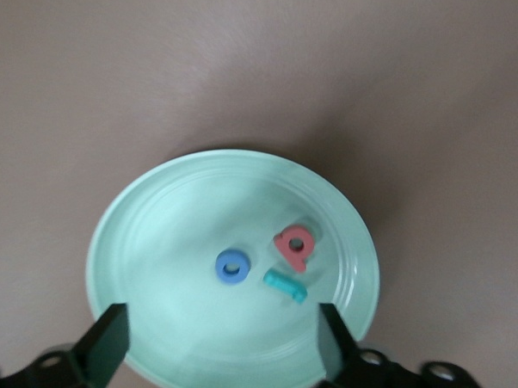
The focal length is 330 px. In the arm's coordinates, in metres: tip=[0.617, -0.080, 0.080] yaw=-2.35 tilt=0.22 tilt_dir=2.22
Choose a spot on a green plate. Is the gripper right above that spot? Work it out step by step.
Green plate: pixel (157, 232)
Spot straight below the gripper: (234, 239)
Error right in the image: about -0.055 m
Error up in the image: about 0.006 m
Image right, in the arm's axes = (cos(yaw), sin(yaw)) = (cos(-2.35), sin(-2.35)) = (-0.703, -0.711)
Image up, in the arm's axes = (-sin(yaw), cos(yaw)) = (0.711, -0.703)
Move = error right * image right + error up * image up = -0.055 * (-0.703, -0.711) + 0.006 * (0.711, -0.703) = (0.043, 0.035) m
New position = tip + move = (0.617, -0.080) + (0.043, 0.035) = (0.660, -0.045) m
Length of the move = sqrt(0.043^2 + 0.035^2) = 0.055 m
Lined up (within 0.02 m)? 0.055 >= 0.02, so no
